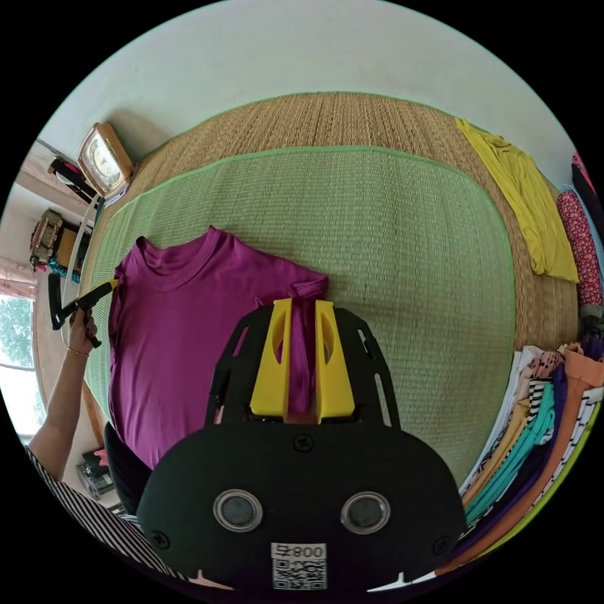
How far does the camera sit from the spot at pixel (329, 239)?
About 8.3 inches from the camera.
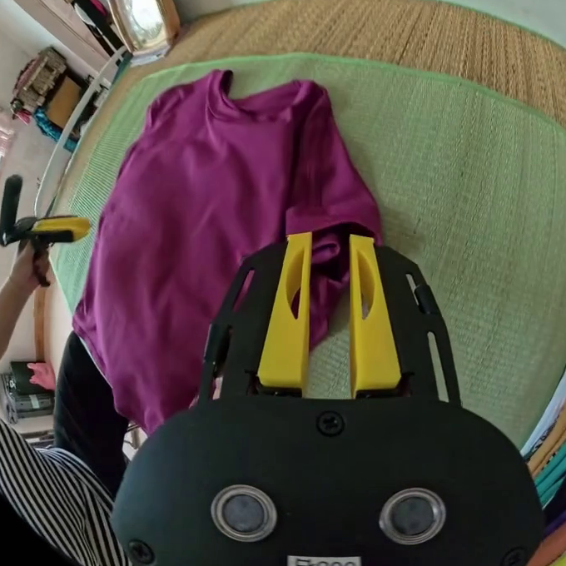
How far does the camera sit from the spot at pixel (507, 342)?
About 6.9 inches from the camera.
